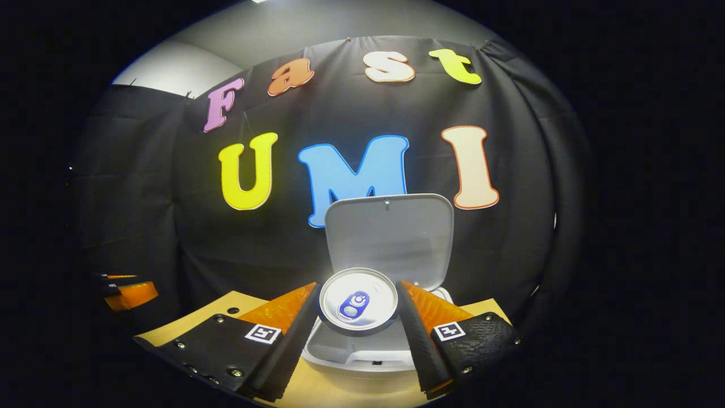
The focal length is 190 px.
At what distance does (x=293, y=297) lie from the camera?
0.11m

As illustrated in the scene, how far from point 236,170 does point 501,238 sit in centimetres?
97.5

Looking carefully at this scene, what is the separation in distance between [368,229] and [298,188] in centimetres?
36.2

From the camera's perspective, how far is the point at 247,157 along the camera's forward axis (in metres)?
0.55

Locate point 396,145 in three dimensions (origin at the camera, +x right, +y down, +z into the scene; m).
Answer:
(0.110, -0.210, 0.497)

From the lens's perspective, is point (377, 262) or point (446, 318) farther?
point (377, 262)

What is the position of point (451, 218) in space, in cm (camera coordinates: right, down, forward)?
(13.9, 1.7, 24.8)

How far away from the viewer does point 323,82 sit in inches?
20.08

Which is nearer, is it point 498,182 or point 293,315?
point 293,315

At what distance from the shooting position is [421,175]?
1.623ft

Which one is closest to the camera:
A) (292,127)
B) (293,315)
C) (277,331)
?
(277,331)

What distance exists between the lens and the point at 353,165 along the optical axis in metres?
0.52

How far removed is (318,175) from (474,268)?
0.61m

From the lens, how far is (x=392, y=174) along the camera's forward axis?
50.6 centimetres

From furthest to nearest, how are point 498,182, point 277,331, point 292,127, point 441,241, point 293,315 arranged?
point 292,127 > point 498,182 > point 441,241 > point 293,315 > point 277,331

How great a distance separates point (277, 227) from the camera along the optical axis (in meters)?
0.57

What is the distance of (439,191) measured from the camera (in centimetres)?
49.1

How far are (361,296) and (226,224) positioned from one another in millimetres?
688

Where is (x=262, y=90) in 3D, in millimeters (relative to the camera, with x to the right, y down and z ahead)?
(-412, -573, 530)

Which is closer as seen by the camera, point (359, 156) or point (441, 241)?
point (441, 241)

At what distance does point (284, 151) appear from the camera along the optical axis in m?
0.54

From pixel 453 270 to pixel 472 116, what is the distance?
0.59 metres

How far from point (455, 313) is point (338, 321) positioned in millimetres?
79
